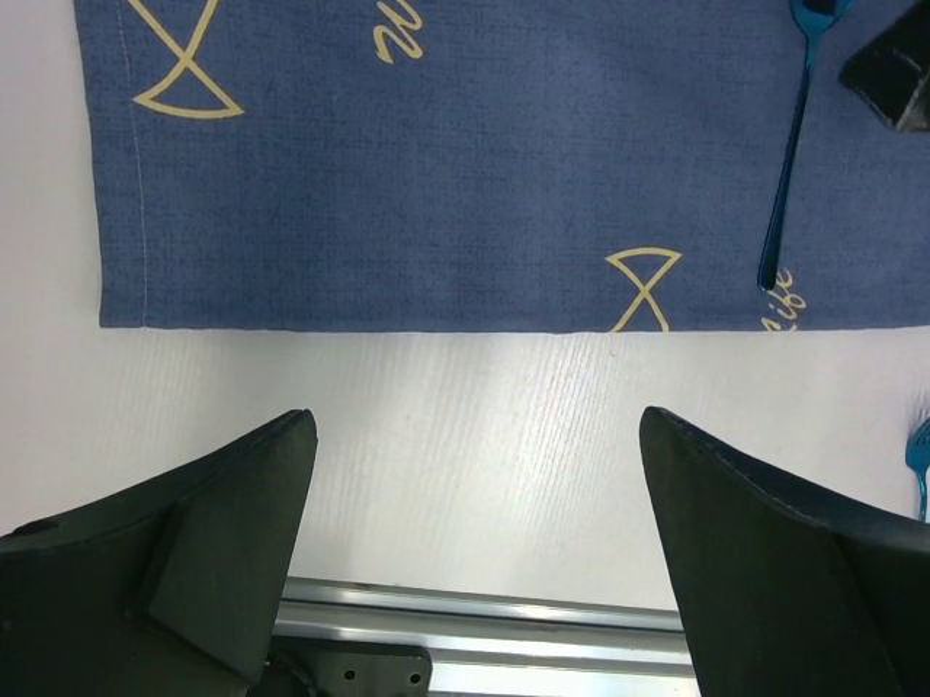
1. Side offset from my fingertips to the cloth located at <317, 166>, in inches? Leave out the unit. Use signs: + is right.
-3.3
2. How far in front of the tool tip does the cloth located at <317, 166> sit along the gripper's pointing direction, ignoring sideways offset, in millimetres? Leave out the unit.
181
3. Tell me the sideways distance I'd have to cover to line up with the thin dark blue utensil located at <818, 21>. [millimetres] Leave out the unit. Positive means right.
202
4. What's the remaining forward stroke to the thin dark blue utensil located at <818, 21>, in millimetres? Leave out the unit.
285
